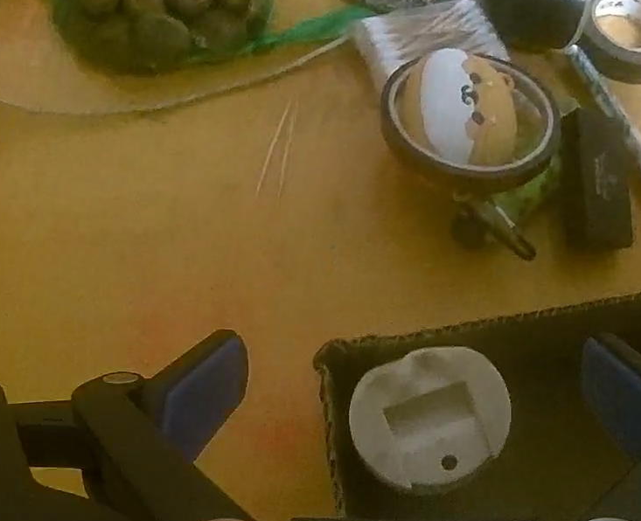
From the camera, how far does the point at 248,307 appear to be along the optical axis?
30.2 centimetres

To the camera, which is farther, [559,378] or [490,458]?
[559,378]

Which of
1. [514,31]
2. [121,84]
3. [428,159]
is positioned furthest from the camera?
[121,84]

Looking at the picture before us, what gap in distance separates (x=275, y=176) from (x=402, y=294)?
89 mm

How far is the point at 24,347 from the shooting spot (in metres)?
0.298

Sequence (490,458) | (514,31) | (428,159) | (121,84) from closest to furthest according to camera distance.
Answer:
(490,458) < (428,159) < (514,31) < (121,84)

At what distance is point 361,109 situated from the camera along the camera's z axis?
34.3 cm

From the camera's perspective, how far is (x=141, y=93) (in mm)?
355

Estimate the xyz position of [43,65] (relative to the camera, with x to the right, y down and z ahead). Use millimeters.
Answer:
(-177, -116, 368)

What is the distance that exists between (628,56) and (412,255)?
175 mm

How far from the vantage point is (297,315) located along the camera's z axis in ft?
0.980

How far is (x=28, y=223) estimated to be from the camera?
0.325 m

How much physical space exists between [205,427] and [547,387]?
0.193 meters

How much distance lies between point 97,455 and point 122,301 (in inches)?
8.94

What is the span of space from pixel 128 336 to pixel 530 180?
198 millimetres

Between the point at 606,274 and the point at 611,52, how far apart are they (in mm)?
133

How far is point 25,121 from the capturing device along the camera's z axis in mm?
352

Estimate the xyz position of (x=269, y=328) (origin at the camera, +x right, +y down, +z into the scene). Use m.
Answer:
(-0.023, 0.031, 0.297)

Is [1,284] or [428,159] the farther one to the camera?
[1,284]

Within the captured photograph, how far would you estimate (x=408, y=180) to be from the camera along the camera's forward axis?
1.062 ft

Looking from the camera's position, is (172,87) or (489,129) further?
(172,87)

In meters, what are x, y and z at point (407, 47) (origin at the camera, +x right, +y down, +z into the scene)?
(0.045, -0.112, 0.329)

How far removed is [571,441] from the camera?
0.855 ft
